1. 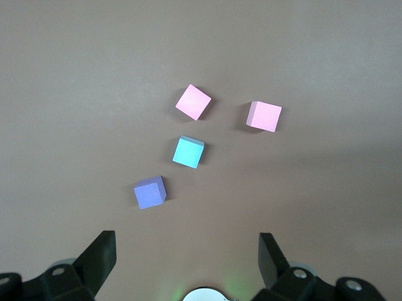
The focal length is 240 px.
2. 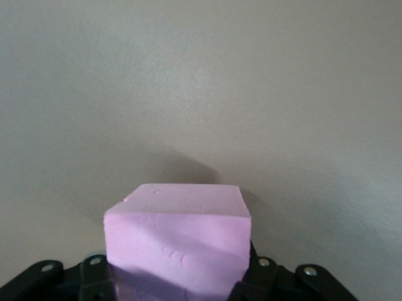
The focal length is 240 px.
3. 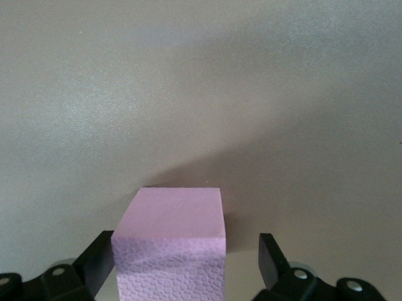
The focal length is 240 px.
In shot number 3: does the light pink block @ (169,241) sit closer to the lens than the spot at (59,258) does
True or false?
True.

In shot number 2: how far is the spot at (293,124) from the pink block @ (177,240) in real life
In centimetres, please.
Close to 11.9 centimetres.

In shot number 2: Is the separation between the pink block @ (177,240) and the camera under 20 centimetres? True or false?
True.

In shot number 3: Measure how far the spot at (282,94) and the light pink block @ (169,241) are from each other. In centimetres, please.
It comes to 11.6 centimetres.

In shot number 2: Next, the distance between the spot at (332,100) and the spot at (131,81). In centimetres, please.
14.8 centimetres or so.

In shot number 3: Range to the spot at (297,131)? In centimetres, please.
It's 16.8 centimetres away.

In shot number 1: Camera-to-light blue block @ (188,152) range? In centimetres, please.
Depth: 59.5 centimetres.

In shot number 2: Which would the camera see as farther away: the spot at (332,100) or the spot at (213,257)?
The spot at (332,100) is further.

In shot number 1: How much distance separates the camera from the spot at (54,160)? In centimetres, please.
Its depth is about 66.0 centimetres.

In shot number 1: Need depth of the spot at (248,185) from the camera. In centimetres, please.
Close to 66.9 centimetres.

